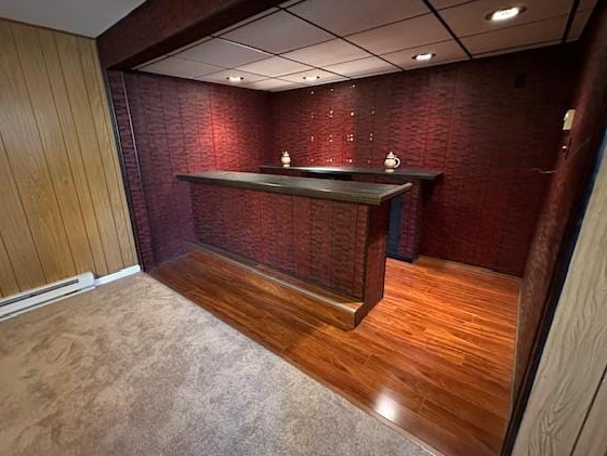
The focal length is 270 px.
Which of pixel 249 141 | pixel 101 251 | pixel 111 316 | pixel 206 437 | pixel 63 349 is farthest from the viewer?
pixel 249 141

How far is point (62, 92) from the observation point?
2.31 metres

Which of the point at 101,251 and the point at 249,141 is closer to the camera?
the point at 101,251

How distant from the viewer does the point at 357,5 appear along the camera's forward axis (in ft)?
5.22

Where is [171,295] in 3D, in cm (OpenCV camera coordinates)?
(-130, 66, 261)

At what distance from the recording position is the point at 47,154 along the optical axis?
229 centimetres

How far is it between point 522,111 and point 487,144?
1.22ft

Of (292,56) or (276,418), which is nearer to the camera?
(276,418)

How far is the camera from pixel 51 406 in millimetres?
1462

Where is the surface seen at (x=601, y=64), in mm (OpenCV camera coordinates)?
(1316, -728, 1287)

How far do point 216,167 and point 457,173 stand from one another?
10.0ft

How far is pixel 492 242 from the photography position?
10.0 feet

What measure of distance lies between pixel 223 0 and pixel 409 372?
2380mm

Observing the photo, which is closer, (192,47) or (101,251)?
(192,47)

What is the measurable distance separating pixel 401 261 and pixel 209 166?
2.84m

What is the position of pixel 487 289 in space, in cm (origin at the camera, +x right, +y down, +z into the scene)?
(178, 60, 276)

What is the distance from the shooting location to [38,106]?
2199 millimetres

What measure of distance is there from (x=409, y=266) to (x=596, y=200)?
99.2 inches

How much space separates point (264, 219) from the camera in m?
2.60

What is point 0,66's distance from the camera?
1979 millimetres

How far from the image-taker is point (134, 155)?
283 cm

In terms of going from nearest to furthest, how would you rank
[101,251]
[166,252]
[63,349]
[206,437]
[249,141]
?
[206,437]
[63,349]
[101,251]
[166,252]
[249,141]

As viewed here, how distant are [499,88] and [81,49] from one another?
393 centimetres
